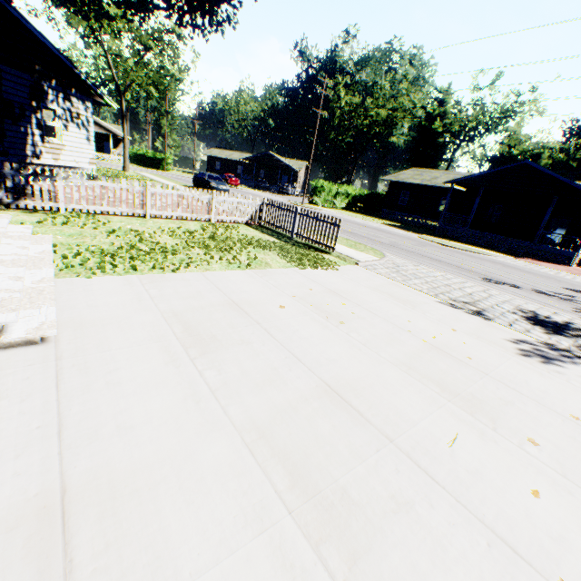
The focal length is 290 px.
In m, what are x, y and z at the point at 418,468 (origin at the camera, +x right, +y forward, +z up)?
(1.15, 2.60, -1.60)

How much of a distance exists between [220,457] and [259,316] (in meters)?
2.68

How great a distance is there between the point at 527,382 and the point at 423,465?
292 cm

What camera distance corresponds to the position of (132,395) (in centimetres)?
282

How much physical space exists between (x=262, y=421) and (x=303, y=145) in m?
73.5

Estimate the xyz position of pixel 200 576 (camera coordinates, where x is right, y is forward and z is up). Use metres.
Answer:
(-0.52, 1.66, -1.64)

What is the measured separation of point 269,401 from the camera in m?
3.05

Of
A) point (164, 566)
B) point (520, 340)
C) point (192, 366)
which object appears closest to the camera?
point (164, 566)

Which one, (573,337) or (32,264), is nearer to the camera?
(32,264)

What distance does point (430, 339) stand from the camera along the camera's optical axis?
5215mm

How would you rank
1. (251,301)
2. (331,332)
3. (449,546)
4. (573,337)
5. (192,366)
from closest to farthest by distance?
(449,546), (192,366), (331,332), (251,301), (573,337)

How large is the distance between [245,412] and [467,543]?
1972mm

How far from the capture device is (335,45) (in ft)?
192

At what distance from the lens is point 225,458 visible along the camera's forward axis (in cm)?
236

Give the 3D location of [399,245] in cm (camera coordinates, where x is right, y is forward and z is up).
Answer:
(595, 1579, 244)

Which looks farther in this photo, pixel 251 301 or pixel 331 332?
pixel 251 301

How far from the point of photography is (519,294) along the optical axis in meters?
9.65

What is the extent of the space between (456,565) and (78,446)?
2.84 meters

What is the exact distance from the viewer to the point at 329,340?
4.50 meters

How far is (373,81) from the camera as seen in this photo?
6200cm

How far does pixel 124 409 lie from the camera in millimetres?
2641

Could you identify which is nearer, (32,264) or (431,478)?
(431,478)

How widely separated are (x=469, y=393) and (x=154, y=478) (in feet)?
12.4
